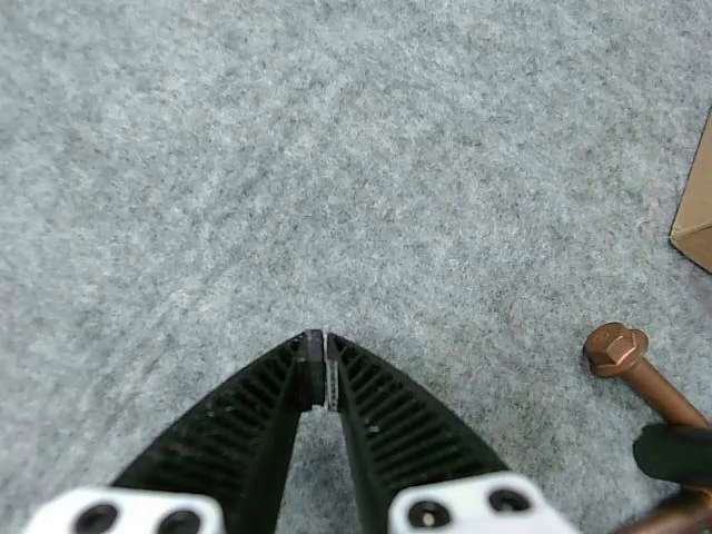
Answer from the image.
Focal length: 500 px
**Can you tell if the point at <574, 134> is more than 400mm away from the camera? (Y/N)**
N

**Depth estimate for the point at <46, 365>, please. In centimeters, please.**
approximately 14.2cm

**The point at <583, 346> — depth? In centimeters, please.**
approximately 16.8cm

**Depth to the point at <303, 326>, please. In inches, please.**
approximately 6.1in

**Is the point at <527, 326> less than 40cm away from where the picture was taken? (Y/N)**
Y

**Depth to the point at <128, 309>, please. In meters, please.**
approximately 0.149m

